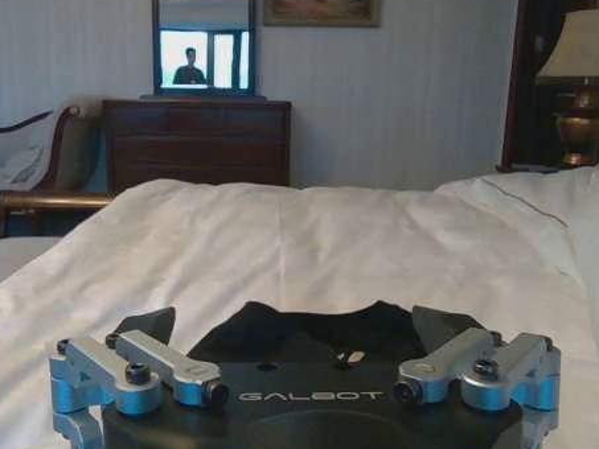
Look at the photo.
In this image, the depth of the spot at pixel [122, 234] is roughly 1.141m.
In this image, the depth of the spot at pixel [135, 263] is roughly 0.958m.
In this image, the depth of the spot at pixel [8, 89] is roughly 3.425m.
In this image, the depth of the spot at pixel [504, 160] is roughly 3.664m.
In this image, the depth of the spot at pixel [164, 274] is roughly 0.914m.
In this image, the depth of the spot at pixel [222, 303] is roughly 0.798m.
Looking through the camera, the spot at pixel [339, 89] is about 3.586m away.
The actual distance between the spot at pixel [222, 303] and the spot at pixel [8, 89] is close to 3.407m.
